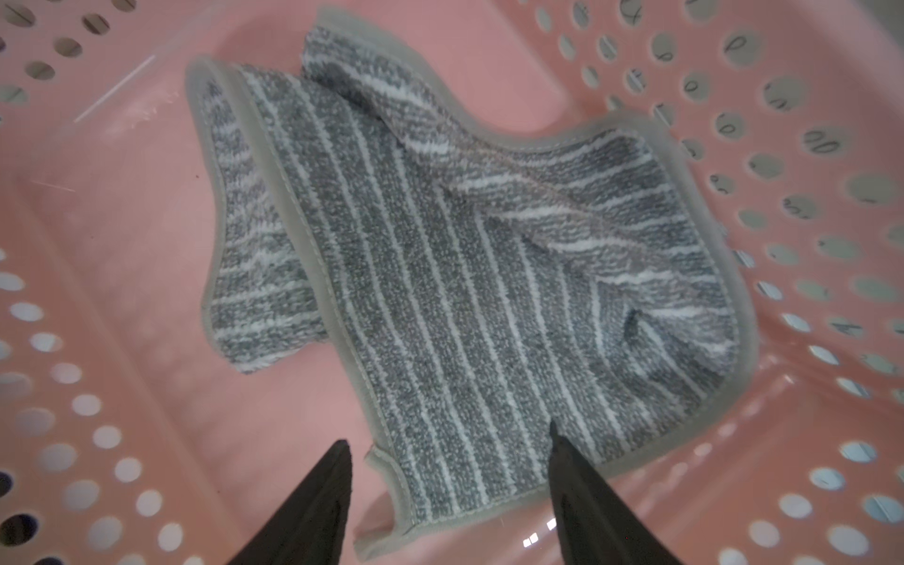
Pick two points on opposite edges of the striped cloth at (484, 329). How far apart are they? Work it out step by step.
Real size ≈ 16.7 cm
Edge pixels: (372, 44), (545, 483)
Size in pixels = √((545 − 372)² + (483 − 44)²) = 472 px
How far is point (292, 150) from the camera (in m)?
0.11
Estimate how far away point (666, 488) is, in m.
0.14
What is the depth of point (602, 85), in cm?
12.9
